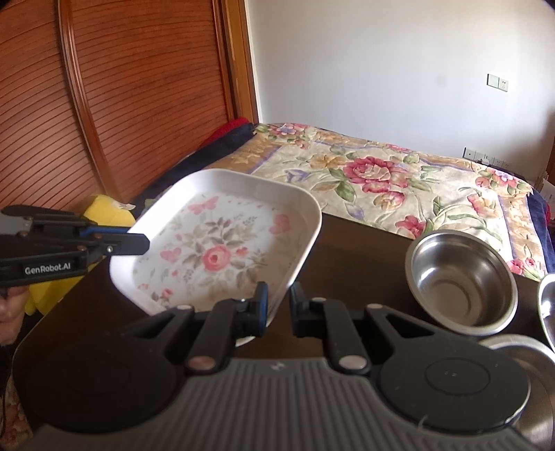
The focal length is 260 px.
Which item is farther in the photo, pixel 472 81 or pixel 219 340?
pixel 472 81

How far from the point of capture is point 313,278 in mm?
258

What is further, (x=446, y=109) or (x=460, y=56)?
(x=446, y=109)

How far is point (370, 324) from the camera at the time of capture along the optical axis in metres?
0.078

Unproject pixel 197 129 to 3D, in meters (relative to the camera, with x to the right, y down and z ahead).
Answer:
(-0.348, -0.416, 0.986)

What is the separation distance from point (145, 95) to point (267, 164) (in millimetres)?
534

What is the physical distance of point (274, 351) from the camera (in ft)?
0.661

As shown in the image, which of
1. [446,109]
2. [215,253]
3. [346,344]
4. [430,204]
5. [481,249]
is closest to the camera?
[346,344]

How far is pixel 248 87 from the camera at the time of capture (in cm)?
186.4

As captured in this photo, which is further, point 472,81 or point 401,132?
point 401,132

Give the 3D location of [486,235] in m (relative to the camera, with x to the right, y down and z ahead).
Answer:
(0.645, 0.021, 0.608)

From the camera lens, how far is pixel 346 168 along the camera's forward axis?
0.945 m

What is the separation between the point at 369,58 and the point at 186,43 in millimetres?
1260

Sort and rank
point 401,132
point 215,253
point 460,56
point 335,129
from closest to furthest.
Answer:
point 215,253 → point 460,56 → point 401,132 → point 335,129

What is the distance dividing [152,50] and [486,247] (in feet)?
3.377

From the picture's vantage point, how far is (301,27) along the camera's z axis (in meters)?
1.461

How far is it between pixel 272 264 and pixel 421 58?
1.822 m

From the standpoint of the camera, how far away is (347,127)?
6.000ft

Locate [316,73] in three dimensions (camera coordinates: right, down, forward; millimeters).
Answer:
(273, -1167, 1662)

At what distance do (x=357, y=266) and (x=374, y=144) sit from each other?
1.023 m

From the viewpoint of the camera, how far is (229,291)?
151mm

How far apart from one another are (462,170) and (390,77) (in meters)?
0.954

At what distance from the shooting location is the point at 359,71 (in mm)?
1502
